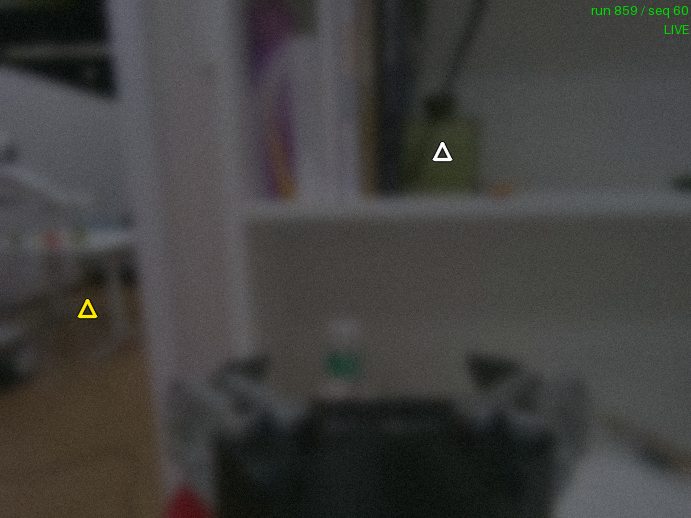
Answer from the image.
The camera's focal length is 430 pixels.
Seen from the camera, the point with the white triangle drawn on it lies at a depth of 20.0 inches.
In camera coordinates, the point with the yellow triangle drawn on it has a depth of 152.1 inches.
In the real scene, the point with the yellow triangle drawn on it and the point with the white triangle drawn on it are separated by 165.9 inches, point to point.
